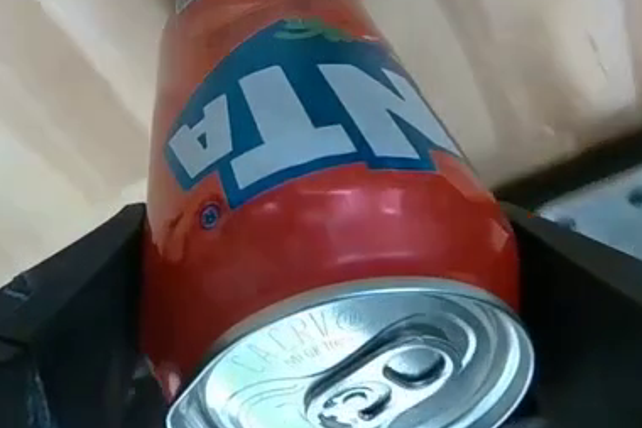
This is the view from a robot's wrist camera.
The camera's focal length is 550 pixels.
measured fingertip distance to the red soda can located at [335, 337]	3.7 centimeters
